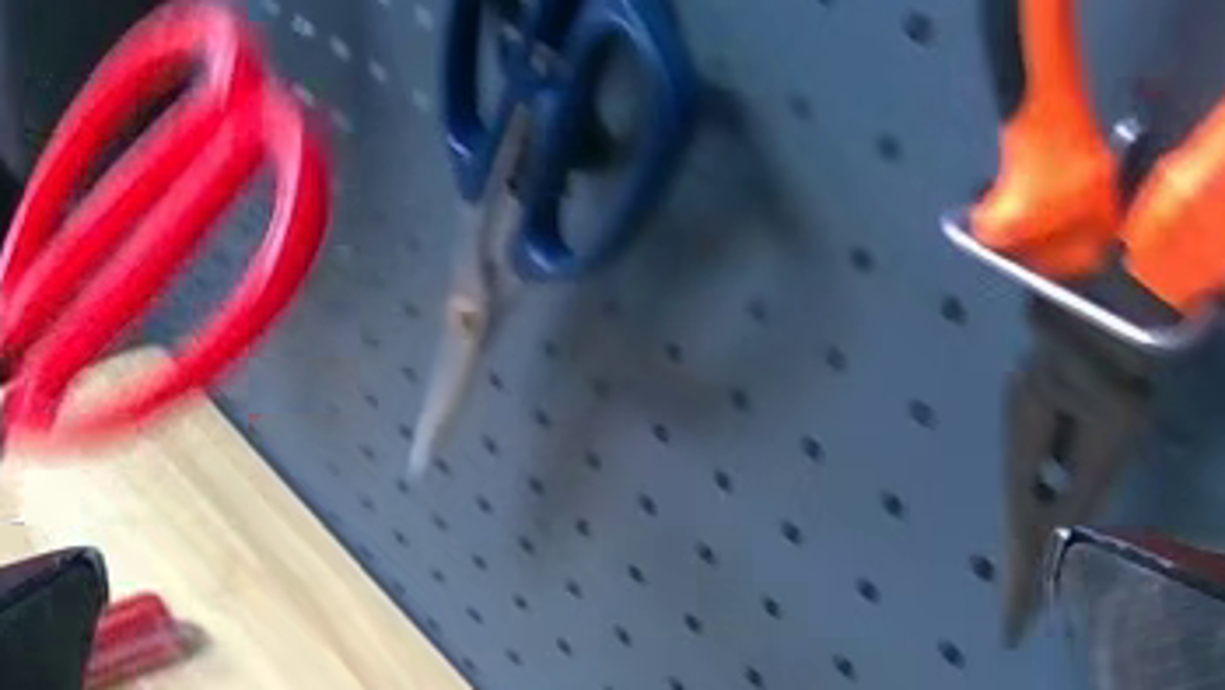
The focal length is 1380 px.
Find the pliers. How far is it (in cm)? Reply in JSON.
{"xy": [1177, 250], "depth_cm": 20.2}
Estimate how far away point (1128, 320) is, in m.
0.213
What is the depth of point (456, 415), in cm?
43.8
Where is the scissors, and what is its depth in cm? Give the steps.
Pixel: (89, 260)
Opposite edges: (45, 449), (262, 57)
Size in the image = sqrt((262 - 45)^2 + (449 - 57)^2) = 448 px
Real size ≈ 8.5 cm
Depth = focal length * real size / size in the image = 1380 * 8.5 / 448 = 26.2 cm
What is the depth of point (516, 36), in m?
0.292
